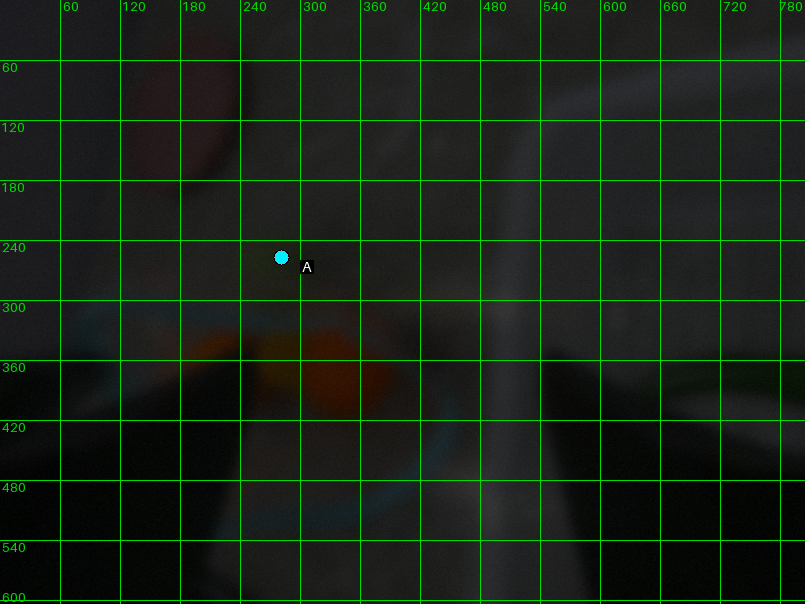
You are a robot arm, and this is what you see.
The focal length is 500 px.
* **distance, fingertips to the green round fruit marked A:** 289 millimetres.
